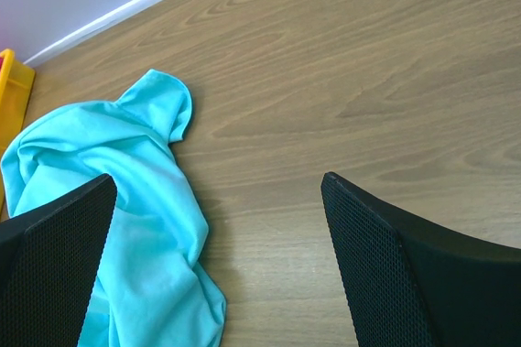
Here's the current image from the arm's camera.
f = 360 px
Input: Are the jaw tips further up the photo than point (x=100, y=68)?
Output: No.
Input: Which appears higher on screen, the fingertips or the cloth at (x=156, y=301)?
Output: The fingertips are higher in the photo.
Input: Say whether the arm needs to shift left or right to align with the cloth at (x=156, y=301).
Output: Should be left.
